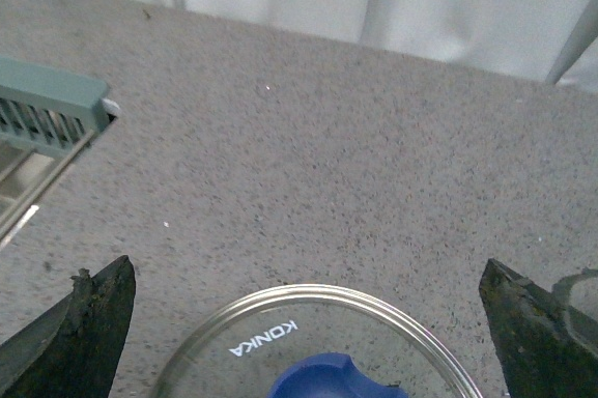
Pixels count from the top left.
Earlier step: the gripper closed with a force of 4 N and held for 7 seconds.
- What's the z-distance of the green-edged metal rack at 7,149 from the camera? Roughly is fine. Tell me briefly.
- Looking through the camera, the green-edged metal rack at 7,149 is about 0.39 m away.
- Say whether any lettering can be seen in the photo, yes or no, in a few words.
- Yes, there is lettering.
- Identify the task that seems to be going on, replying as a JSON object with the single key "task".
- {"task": "positioning the gripper over a round, metal-rimmed item on a speckled grey surface, perhaps to pick it up"}
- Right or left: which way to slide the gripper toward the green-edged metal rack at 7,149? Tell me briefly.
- With the gripper as reference, the green-edged metal rack at 7,149 sits to the left.
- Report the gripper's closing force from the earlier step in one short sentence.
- The gripper closed with a force of 4 N.
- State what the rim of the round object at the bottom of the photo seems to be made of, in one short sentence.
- The rim seems to be made of shiny metal.
